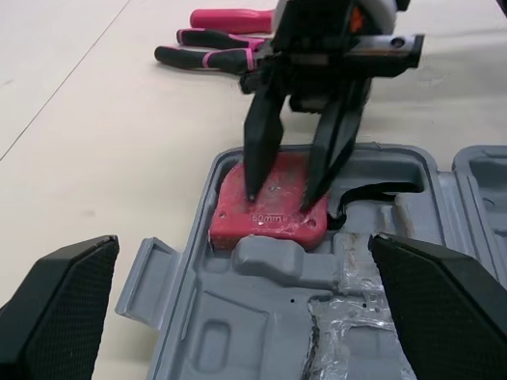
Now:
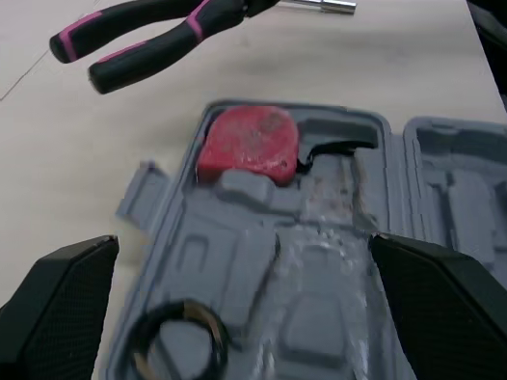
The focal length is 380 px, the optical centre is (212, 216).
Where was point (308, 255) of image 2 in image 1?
[355, 337]
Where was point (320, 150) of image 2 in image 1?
[352, 198]
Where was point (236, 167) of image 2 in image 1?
[254, 233]
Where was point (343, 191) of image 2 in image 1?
hidden
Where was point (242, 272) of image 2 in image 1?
[274, 370]
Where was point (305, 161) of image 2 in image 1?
[335, 214]
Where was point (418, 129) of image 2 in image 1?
[471, 162]
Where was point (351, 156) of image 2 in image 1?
[391, 203]
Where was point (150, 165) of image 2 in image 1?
[153, 243]
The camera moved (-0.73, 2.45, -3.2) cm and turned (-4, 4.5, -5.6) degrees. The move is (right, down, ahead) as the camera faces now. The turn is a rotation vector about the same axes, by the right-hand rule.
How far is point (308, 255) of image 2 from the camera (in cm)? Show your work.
Match in image 1: (355, 337)
Lens distortion: small
With the camera's turn undone = (355, 337) rotated by (4, -4.5, 5.6) degrees = (309, 317)
Parallax in y = 317 − 255 = 62 px
Pixels from centre = 317 − 216 = 101 px
Depth = (focal length × move down − pixels from centre × move ahead) / parallax = (380 × 2.45 − 101 × (-3.2)) / 62 = (931 − (-323.2)) / 62 = 1254.2 / 62 = 20.2 cm
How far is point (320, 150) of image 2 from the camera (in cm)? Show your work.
Match in image 1: (352, 198)
Lens distortion: small
With the camera's turn undone = (352, 198) rotated by (4, -4.5, 5.6) degrees = (322, 184)
Parallax in y = 184 − 150 = 34 px
Pixels from centre = 184 − 216 = -32 px
Depth = (focal length × move down − pixels from centre × move ahead) / parallax = (380 × 2.45 − (-32) × (-3.2)) / 34 = (931 − 102.4) / 34 = 828.6 / 34 = 24.4 cm
